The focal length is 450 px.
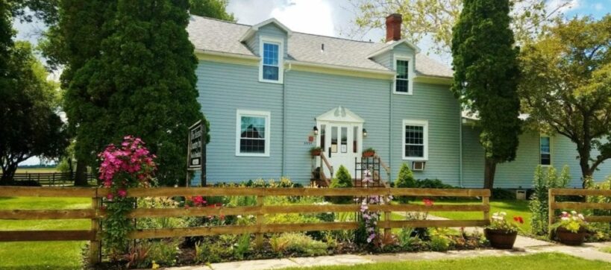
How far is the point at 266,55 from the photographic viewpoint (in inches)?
658

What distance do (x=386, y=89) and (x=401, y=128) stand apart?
1.77 metres

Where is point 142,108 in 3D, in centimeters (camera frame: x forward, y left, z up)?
(1284, 463, 75)

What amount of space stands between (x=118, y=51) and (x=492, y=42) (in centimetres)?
1346

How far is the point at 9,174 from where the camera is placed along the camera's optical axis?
85.5 ft

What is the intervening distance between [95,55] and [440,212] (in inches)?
454

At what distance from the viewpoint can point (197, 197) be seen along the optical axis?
7.39m

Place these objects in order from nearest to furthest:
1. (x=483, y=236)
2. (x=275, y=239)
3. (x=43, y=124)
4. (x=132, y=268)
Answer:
(x=132, y=268) → (x=275, y=239) → (x=483, y=236) → (x=43, y=124)

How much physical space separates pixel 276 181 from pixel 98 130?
6.29 m

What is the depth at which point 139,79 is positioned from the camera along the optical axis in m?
13.0

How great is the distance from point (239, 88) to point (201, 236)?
9.80 meters

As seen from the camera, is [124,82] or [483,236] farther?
[124,82]

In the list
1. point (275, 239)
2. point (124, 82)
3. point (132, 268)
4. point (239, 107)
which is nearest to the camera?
point (132, 268)

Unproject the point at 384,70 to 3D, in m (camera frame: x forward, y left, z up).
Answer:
(18.25, -3.19, 2.60)

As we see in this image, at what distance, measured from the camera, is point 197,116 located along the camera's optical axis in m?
13.4

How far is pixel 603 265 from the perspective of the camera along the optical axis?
6578 millimetres

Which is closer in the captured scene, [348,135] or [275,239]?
[275,239]

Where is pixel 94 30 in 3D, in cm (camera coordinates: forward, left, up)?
(1439, 671, 333)

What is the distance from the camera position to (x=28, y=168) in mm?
76125

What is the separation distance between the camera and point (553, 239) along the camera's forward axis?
8.70m

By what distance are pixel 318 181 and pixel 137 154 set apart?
11.0 meters

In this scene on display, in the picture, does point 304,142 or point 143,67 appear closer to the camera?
point 143,67

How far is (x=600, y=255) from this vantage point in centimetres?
746
